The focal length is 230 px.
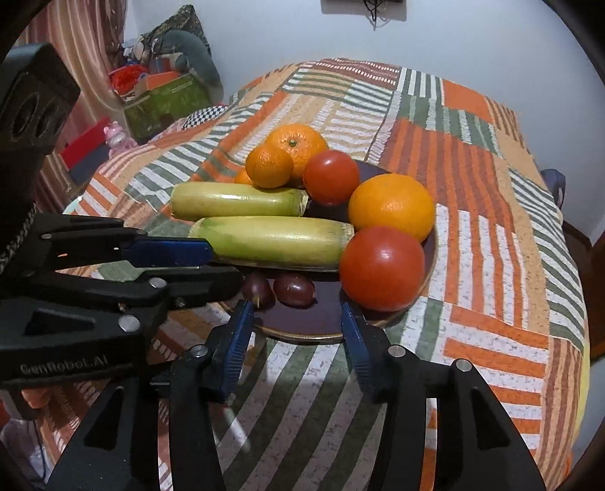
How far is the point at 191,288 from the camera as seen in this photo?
0.09 meters

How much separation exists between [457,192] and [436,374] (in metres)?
0.22

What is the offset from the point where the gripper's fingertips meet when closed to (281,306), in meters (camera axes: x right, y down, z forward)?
(-0.010, -0.001, 0.018)

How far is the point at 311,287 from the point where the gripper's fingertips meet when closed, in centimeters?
2.3

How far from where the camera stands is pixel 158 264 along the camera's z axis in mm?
123

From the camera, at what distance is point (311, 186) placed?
0.17 meters

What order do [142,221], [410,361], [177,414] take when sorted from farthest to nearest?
[142,221] > [410,361] > [177,414]

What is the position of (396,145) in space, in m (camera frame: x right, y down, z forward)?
(0.130, -0.137, 0.263)

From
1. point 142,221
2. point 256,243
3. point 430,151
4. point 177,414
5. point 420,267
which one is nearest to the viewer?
point 177,414

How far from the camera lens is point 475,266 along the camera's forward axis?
147mm

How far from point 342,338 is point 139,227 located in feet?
0.78

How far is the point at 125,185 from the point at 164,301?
30.3 cm

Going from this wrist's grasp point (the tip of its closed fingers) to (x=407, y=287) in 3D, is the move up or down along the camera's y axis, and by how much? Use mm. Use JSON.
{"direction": "up", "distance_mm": 18}

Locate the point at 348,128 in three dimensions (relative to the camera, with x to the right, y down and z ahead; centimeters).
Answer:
(7.5, -17.6, 29.8)

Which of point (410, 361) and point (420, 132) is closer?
point (410, 361)

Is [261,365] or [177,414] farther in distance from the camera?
[261,365]

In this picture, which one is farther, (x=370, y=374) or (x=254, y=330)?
(x=254, y=330)

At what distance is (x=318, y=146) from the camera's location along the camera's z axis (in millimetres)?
194

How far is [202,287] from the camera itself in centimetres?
9.7

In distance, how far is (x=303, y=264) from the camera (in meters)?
0.15

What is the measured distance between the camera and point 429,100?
1.070ft

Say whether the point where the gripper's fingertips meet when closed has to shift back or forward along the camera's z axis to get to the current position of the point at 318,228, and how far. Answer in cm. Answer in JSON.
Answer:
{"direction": "forward", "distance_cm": 2.0}

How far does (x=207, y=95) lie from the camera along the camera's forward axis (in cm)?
126.8

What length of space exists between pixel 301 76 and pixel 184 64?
1.23 metres

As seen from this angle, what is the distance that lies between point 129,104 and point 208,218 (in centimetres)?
160.0

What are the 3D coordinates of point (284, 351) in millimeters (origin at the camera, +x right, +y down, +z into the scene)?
(-7, 60, 131)

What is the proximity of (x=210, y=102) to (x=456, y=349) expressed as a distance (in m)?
1.80
